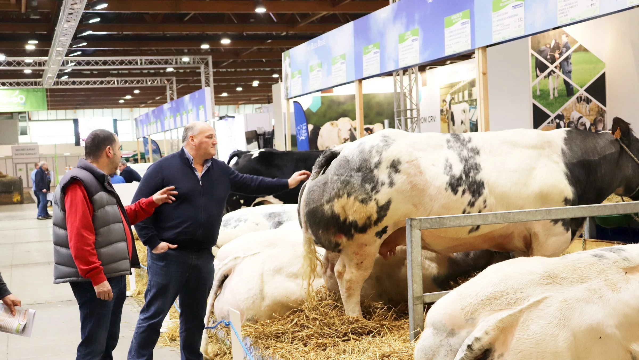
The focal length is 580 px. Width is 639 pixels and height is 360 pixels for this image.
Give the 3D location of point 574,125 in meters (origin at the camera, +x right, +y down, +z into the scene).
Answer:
(3.08, -0.66, 7.07)

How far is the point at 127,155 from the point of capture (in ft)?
87.5

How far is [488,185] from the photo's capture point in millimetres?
3234

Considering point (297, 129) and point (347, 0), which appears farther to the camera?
point (347, 0)

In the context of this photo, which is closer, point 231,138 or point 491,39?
point 491,39

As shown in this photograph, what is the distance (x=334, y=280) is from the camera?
3.64 metres

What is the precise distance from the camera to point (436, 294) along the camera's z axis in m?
2.64

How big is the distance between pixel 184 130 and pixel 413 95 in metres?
8.57

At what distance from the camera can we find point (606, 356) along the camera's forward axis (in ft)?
6.04

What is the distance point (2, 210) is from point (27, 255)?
41.8 ft

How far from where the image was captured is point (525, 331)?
187 centimetres

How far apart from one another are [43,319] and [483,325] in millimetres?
5390

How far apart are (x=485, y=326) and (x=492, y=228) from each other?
4.74ft

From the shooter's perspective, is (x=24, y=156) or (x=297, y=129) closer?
(x=297, y=129)

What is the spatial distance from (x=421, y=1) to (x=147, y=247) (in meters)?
3.49

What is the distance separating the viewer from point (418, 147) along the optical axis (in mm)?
3223

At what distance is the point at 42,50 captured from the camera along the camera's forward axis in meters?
19.0

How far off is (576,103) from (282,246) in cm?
479

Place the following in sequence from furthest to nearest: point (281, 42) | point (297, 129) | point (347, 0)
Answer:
point (281, 42) > point (347, 0) > point (297, 129)

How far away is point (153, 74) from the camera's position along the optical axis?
24391mm

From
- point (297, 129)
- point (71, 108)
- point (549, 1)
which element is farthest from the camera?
point (71, 108)

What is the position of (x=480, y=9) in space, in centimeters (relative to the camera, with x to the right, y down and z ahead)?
(132, -139, 478)

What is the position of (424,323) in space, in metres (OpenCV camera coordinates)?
(0.49, 0.67, 2.74)
